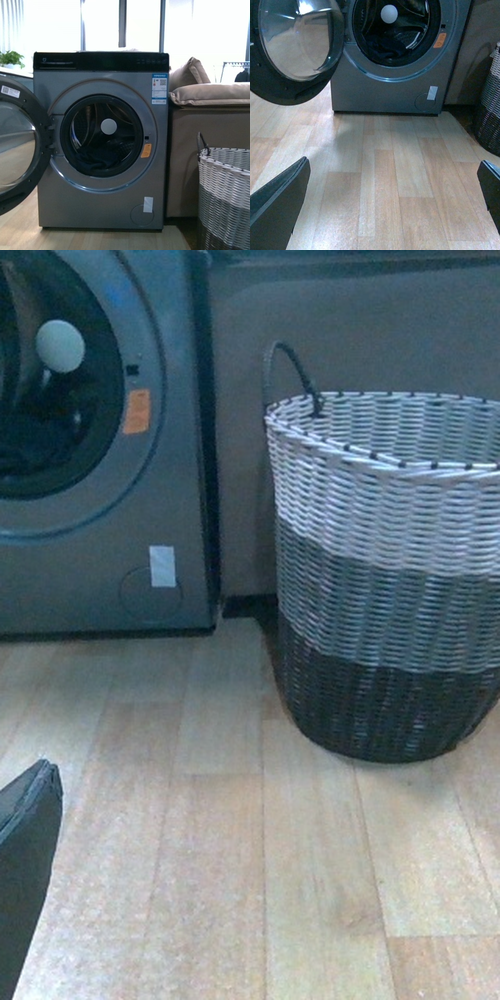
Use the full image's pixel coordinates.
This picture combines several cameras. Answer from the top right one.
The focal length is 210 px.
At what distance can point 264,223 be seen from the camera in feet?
0.217

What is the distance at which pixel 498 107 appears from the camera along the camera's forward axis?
3.016ft

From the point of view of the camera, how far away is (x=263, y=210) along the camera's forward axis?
0.217ft

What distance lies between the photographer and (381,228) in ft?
2.036

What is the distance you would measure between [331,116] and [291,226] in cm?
106.2

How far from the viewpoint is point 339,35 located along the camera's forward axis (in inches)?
33.58

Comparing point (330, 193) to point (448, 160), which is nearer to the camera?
point (330, 193)

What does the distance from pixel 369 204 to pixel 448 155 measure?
1.447 feet

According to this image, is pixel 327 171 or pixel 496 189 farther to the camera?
pixel 327 171

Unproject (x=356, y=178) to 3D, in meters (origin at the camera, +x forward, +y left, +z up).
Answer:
(0.782, 0.070, -0.202)

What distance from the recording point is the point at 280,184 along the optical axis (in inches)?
3.10

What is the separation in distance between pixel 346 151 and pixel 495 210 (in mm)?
834

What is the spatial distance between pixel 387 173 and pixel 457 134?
0.496 meters

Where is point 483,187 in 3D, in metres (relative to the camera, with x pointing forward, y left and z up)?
(0.097, -0.051, -0.030)

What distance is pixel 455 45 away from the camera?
3.202 feet

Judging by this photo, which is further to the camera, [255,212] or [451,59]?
[451,59]

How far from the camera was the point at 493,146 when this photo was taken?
3.198 feet
